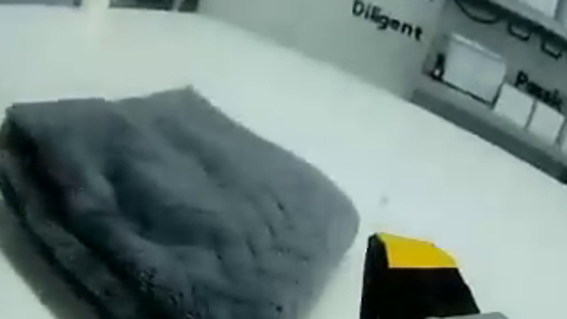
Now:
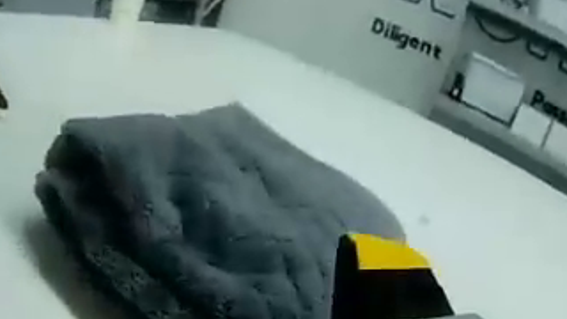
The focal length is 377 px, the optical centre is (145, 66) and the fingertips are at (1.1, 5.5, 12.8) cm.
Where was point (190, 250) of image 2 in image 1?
[122, 223]
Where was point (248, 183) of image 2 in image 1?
[184, 161]
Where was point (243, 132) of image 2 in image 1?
[185, 113]
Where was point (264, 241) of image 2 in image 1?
[191, 216]
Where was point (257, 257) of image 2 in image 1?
[184, 231]
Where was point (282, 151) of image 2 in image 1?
[223, 131]
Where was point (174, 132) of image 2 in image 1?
[107, 114]
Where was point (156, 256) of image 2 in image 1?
[87, 227]
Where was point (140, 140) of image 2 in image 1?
[74, 122]
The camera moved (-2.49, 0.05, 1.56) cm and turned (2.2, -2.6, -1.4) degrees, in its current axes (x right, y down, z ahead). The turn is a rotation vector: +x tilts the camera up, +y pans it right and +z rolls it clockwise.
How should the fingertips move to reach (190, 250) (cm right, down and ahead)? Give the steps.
Match in image 1: (122, 223)
Lens distortion: too large to triangulate
Depth by eye ≈ 14.2 cm
Right of the camera ≈ 1.9 cm
Down from the camera ≈ 7.6 cm
Offset = (right, down, depth) − fingertips = (1.9, 7.6, 14.2) − (1.1, 5.5, 12.8) = (0.8, 2.1, 1.4) cm
Is that point where the fingertips would close? no
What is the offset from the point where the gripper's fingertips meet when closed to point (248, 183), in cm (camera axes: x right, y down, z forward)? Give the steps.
Match in image 1: (184, 161)
Lens distortion: too large to triangulate
Depth by eye ≈ 18.9 cm
Right of the camera ≈ 5.5 cm
Down from the camera ≈ 6.2 cm
Offset = (right, down, depth) − fingertips = (5.5, 6.2, 18.9) − (1.1, 5.5, 12.8) = (4.4, 0.7, 6.1) cm
Is that point where the fingertips would close? no
